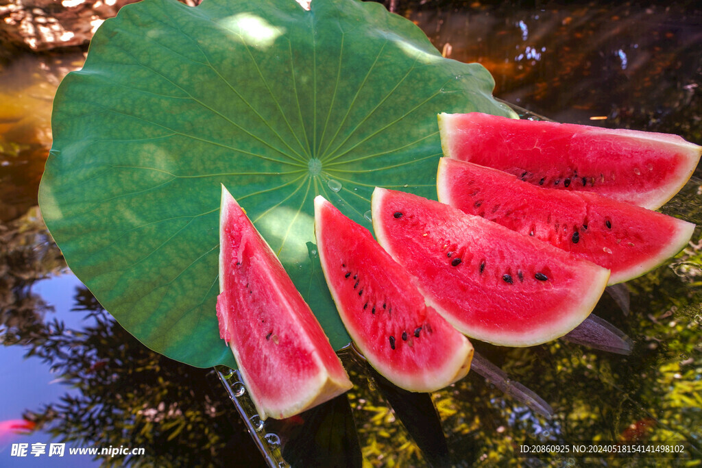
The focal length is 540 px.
Q: Longest side of the watermelon slice near [567, 218] — how long? Give it in cm. Reply in plain English.
A: End to end, the watermelon slice near [567, 218] spans about 19.0 cm.
Q: Give me the depth of the watermelon slice near [567, 218]. Give it in cm. Reply in plain English.
A: The watermelon slice near [567, 218] is at a depth of 41.4 cm.
